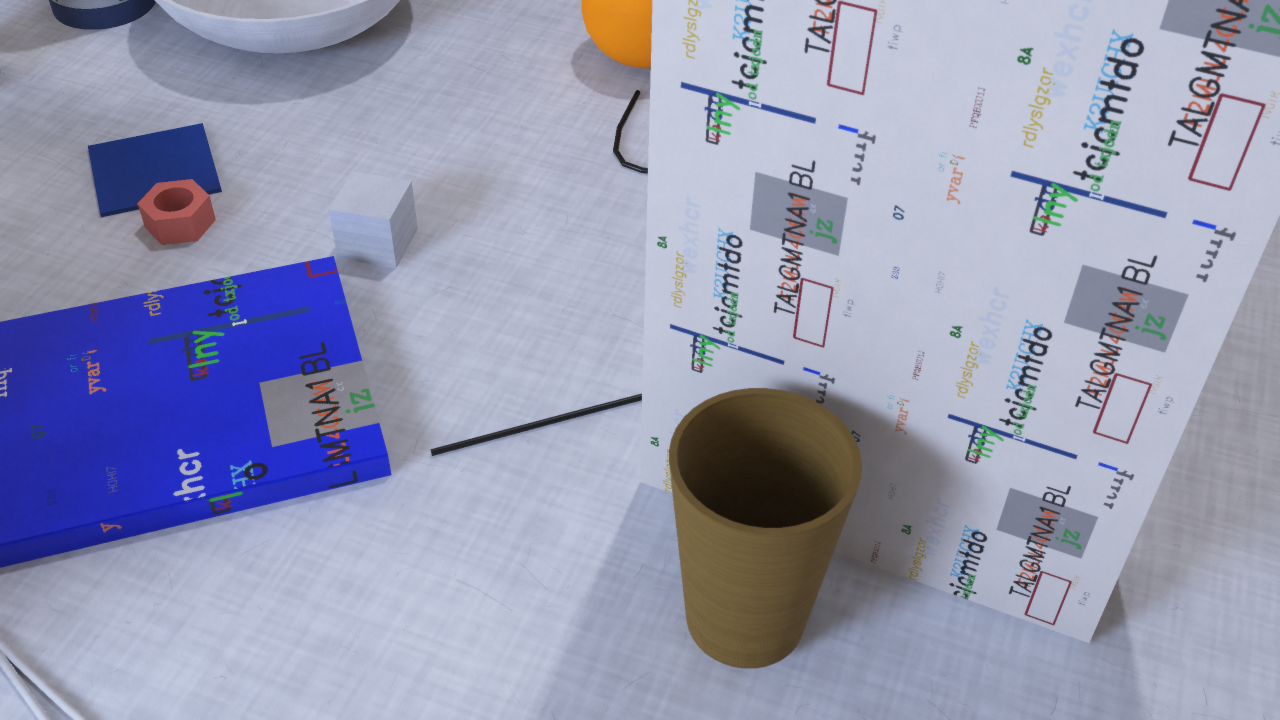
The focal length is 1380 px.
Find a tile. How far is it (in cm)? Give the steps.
Pixel: (150, 166)
Edge pixels: (94, 181), (212, 158)
Apparent size = sqrt((212 - 94)^2 + (181 - 158)^2) = 120 px
Actual size ≈ 6.4 cm
Distance = focal length * actual size / apparent size = 1380 * 6.4 / 120 = 73.6 cm
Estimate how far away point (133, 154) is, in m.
0.782
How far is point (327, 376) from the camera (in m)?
0.647
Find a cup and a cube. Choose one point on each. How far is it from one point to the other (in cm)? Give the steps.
Cup: pixel (762, 484), depth ≈ 55.3 cm
Cube: pixel (373, 219), depth ≈ 70.1 cm
Offset in the image plane ≈ 22.0 cm
Depth offset = 70.1 - 55.3 = 14.8 cm
Straight-line distance = sqrt(offset in the image plane^2 + depth offset^2) = sqrt(22.0^2 + 14.8^2) = 26.5 cm
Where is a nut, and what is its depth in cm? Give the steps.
Pixel: (176, 211)
Edge pixels: (141, 216), (212, 207)
Apparent size = sqrt((212 - 141)^2 + (216 - 207)^2) = 72 px
Actual size ≈ 3.6 cm
Distance = focal length * actual size / apparent size = 1380 * 3.6 / 72 = 69.0 cm
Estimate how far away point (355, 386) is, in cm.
64.3
